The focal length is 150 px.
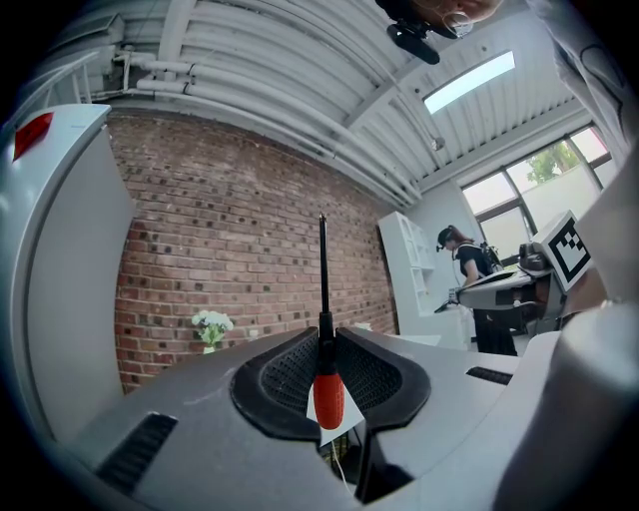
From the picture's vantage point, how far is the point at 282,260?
0.934m

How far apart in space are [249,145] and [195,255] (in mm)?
995

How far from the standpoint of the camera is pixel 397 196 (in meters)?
2.348

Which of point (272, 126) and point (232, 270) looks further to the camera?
point (272, 126)

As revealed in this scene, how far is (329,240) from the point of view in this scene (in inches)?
49.31

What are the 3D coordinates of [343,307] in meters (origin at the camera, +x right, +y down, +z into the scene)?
(0.141, 0.420, 1.126)

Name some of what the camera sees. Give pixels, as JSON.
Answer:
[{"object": "screwdriver", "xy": [326, 394]}]

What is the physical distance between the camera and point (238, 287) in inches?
28.53

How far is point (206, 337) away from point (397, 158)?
284.0 cm

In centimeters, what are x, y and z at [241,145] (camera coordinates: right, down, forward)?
(-68.4, -88.1, 96.8)

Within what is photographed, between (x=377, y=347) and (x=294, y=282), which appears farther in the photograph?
(x=294, y=282)

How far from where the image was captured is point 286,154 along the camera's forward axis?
1249 mm

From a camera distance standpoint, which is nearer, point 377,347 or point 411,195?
point 377,347

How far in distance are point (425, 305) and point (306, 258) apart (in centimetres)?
140.6

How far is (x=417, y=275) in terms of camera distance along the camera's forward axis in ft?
5.009

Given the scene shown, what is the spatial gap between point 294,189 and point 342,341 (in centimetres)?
126.9

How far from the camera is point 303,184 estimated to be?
4.137 feet

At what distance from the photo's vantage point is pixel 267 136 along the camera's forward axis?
1.171 meters
